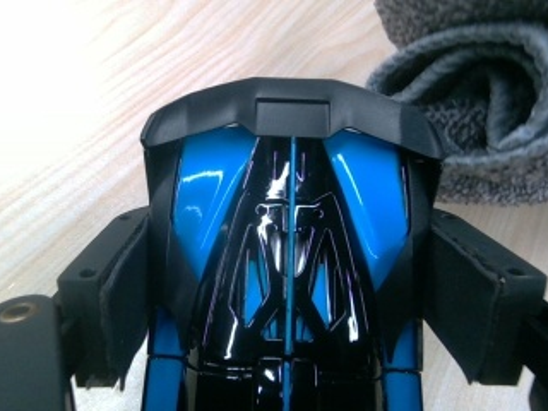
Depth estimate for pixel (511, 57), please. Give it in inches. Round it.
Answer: Approx. 4 in
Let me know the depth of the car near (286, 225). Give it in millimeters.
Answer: Approx. 78 mm
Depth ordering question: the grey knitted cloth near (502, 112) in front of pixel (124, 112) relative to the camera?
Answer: Yes
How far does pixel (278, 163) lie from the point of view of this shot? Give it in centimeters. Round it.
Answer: Approx. 8 cm
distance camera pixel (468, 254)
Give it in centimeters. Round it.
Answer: Approx. 7 cm
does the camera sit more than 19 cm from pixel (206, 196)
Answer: No
